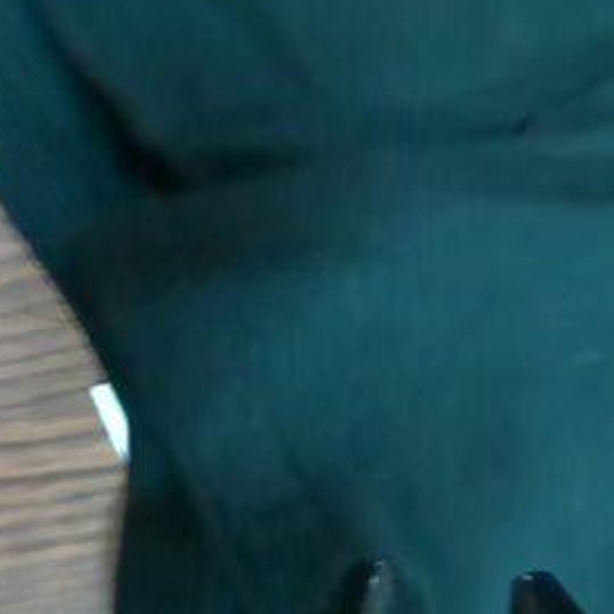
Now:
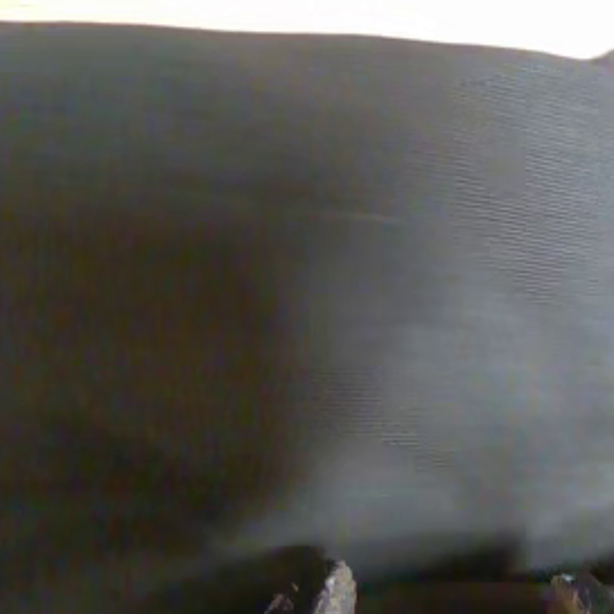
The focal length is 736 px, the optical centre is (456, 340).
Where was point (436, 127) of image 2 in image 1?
out of view
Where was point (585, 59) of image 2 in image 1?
out of view
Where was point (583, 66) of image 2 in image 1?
out of view
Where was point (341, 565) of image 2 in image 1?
on the gripper
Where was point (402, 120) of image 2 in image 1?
out of view
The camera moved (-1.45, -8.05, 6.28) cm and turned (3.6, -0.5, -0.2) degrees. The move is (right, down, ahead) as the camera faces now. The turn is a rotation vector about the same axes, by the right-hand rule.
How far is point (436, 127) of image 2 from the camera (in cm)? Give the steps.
In image 1: out of view, so can't triangulate
Depth ≈ 11.4 cm
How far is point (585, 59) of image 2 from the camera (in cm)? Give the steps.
In image 1: out of view, so can't triangulate
Depth ≈ 11.8 cm
